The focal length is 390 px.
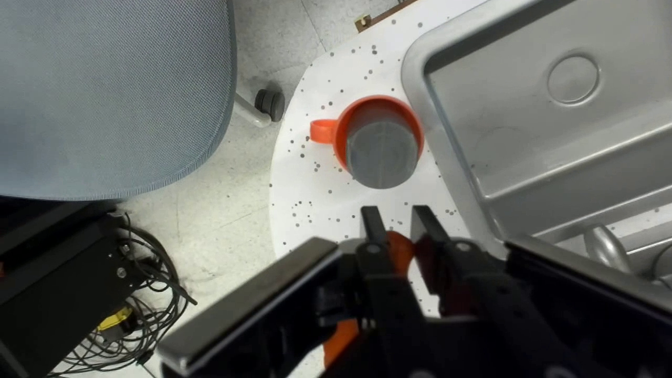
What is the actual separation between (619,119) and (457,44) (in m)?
0.167

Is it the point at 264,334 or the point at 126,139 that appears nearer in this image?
the point at 264,334

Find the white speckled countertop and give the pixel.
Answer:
[315, 194]

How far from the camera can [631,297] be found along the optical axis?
97 mm

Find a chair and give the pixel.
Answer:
[115, 94]

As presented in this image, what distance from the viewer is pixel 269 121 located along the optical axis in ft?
2.530

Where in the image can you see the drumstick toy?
[400, 253]

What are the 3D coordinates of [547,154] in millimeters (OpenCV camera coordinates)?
(182, -30, 331)

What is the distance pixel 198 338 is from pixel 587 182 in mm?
326

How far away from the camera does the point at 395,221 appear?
30.1 cm

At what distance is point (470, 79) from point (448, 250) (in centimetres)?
23.8

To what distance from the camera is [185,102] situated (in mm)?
400

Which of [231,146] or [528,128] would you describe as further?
[231,146]

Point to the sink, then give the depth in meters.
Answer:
(515, 115), 0.326 meters

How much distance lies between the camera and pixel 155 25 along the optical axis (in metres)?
0.374

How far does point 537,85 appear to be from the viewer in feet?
1.041

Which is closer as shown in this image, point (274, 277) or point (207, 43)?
point (274, 277)

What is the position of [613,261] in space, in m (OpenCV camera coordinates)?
(0.185, 0.048, 0.256)

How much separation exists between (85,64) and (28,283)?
0.516m

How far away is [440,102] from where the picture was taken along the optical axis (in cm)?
33.0

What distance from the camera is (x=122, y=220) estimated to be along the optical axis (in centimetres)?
91.7
